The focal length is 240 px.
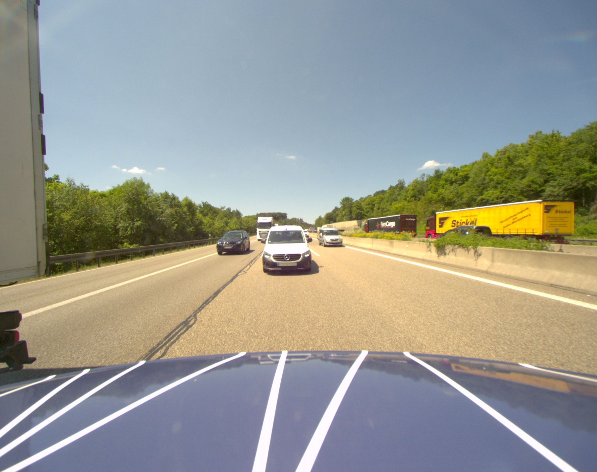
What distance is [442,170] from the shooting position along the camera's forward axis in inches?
2787

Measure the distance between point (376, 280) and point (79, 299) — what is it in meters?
8.60

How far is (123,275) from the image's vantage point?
30.7ft

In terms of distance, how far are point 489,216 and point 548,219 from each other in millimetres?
5566

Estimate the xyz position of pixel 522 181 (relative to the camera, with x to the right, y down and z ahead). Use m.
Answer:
(31.49, -7.73, 35.38)

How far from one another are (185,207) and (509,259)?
41639mm

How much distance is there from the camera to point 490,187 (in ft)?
142

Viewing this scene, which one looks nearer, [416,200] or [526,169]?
[526,169]

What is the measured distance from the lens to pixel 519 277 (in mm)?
7025

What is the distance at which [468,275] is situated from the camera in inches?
332

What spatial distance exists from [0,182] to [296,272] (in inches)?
322

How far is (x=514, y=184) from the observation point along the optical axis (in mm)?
36555

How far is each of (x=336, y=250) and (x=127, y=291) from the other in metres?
14.3

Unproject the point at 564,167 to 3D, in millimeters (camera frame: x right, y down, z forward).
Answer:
(31830, -8233, 30389)

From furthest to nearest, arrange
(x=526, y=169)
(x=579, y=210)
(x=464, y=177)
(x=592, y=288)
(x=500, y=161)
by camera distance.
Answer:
(x=464, y=177) → (x=500, y=161) → (x=526, y=169) → (x=579, y=210) → (x=592, y=288)

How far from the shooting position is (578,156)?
109 feet

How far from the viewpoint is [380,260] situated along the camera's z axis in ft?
41.1

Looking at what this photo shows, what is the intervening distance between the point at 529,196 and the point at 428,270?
37330 mm

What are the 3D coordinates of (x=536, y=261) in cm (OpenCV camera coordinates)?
(626, 67, 667)

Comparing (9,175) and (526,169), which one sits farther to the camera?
(526,169)

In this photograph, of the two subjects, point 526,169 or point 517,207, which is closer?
point 517,207

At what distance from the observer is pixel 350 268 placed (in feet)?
33.2

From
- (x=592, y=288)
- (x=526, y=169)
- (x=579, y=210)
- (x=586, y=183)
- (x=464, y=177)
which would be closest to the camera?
(x=592, y=288)
